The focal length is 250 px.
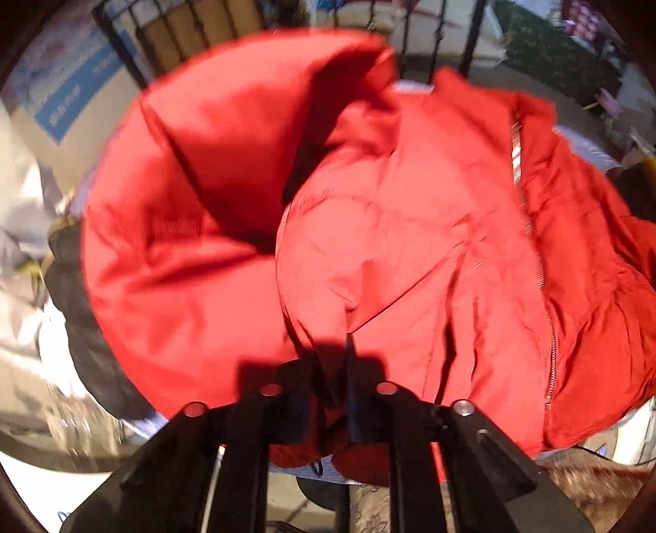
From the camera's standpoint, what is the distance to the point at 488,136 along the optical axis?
26.0cm

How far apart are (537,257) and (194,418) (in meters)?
0.308

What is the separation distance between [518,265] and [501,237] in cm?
3.4

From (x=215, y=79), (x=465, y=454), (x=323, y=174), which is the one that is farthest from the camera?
(x=323, y=174)

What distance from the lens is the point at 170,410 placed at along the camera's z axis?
10.1 cm

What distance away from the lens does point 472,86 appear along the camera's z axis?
270mm

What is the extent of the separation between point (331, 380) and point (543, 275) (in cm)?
24.8

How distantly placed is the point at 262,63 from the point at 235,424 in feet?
0.519

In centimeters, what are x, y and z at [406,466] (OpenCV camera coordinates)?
(1.9, 4.7, 4.6)

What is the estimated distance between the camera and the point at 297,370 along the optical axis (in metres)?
0.092

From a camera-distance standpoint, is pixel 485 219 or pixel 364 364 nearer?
pixel 364 364

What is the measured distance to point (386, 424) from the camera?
67 millimetres

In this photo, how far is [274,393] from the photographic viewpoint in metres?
0.077

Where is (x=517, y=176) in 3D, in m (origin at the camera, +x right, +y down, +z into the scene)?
(0.257, -0.133, 0.250)

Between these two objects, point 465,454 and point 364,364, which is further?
point 364,364

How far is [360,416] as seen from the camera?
71 millimetres

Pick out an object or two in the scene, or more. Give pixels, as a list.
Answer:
- red puffer jacket [410, 254]
- dark garment [78, 311]

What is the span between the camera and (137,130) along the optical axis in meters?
0.091
